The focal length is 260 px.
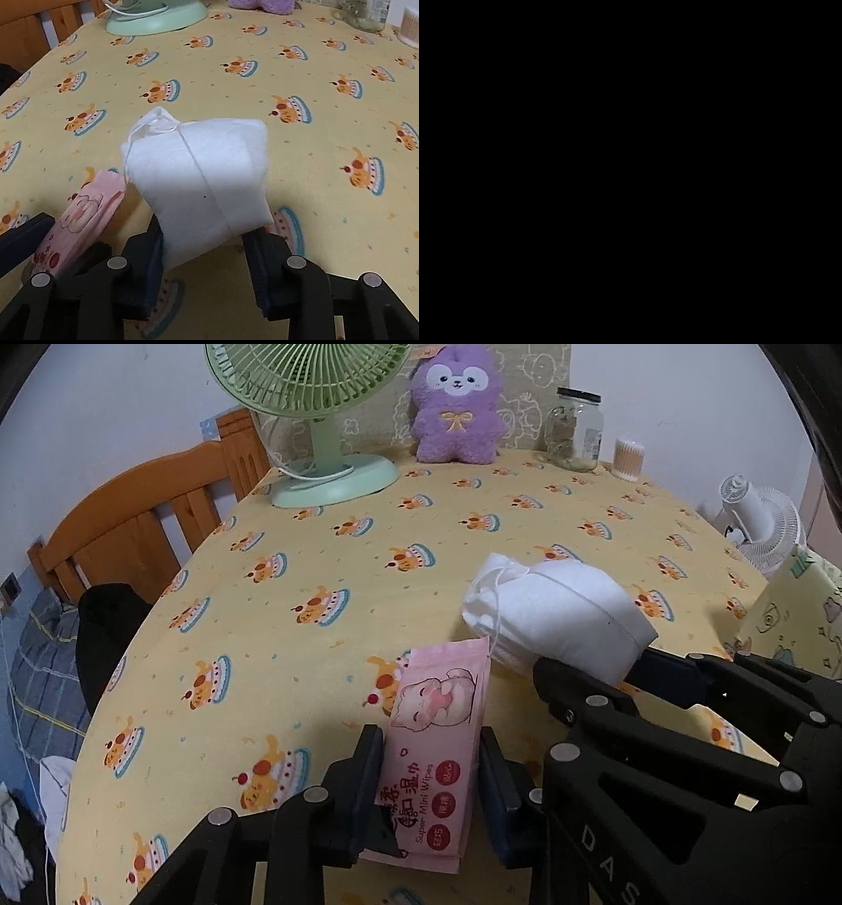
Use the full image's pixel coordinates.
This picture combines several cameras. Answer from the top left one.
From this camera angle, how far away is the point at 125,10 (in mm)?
337

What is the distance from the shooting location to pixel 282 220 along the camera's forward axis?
14.4 cm

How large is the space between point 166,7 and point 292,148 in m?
0.312

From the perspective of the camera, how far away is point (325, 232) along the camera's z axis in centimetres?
13.7

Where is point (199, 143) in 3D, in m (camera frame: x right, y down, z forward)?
(-0.004, -0.012, 0.110)

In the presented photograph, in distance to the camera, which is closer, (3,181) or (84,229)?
(84,229)

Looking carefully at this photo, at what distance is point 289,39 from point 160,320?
1.103 feet

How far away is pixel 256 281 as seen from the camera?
0.081 m

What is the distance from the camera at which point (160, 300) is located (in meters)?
0.118

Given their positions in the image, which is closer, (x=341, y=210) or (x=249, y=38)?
(x=341, y=210)

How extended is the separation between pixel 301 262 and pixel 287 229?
6.4cm

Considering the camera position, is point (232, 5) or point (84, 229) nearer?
point (84, 229)

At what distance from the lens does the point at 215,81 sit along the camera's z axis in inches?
9.20

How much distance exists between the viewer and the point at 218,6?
400 millimetres

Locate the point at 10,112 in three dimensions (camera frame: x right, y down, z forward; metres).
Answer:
(-0.229, -0.062, 0.224)

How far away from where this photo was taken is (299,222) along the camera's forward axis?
14.2 cm

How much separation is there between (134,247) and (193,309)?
2.07 inches
